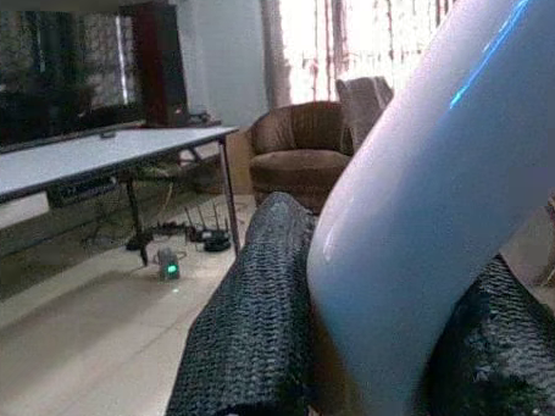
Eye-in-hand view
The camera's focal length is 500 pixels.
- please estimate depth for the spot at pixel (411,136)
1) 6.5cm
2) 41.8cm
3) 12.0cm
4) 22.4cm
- 1
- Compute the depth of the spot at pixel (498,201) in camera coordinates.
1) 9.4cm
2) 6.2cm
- 2
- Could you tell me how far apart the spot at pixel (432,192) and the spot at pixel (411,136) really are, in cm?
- 0.8cm
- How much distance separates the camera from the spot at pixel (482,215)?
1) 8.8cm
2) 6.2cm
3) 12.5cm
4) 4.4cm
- 2
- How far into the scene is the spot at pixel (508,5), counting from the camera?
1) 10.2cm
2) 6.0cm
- 2
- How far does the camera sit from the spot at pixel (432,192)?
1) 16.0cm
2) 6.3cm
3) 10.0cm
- 2
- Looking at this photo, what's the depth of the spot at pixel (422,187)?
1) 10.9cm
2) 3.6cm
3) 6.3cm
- 3
